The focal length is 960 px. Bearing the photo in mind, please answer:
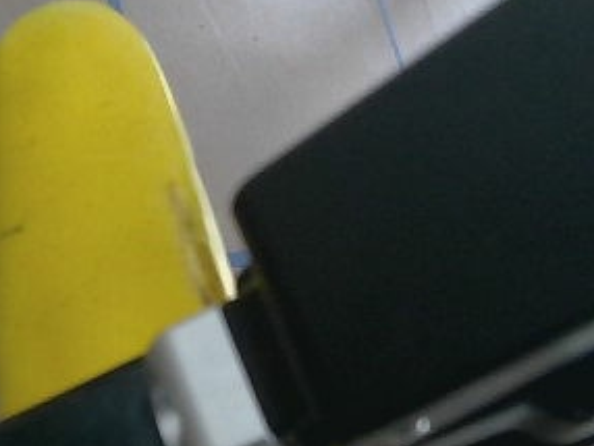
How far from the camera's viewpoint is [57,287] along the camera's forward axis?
140 millimetres

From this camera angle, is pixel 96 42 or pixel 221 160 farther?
pixel 221 160

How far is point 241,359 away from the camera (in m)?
0.104

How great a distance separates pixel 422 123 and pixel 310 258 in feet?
0.051

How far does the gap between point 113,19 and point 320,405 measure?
11.3 cm

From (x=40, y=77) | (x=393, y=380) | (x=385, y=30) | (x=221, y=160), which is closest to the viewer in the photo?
(x=393, y=380)

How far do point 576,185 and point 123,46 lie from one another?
0.358 ft

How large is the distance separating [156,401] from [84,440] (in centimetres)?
1.1

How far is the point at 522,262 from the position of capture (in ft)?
0.274

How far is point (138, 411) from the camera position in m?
0.115

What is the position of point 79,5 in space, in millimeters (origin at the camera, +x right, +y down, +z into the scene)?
(-41, -42, 183)

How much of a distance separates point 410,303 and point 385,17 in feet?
2.892

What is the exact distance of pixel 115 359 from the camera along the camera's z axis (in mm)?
133

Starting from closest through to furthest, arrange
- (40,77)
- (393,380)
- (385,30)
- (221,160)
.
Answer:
(393,380), (40,77), (221,160), (385,30)

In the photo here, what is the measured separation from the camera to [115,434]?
0.114 meters

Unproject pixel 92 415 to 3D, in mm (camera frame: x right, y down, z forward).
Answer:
(-25, 24, 115)

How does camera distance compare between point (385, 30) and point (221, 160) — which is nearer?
point (221, 160)

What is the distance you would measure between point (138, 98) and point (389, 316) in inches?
3.50

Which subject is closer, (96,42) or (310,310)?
(310,310)

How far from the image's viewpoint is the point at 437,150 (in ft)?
0.285

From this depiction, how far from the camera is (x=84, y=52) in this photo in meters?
0.167

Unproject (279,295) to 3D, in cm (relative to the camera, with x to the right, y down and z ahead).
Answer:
(-0.2, 0.7, 9.2)

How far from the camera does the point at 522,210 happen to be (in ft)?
0.275
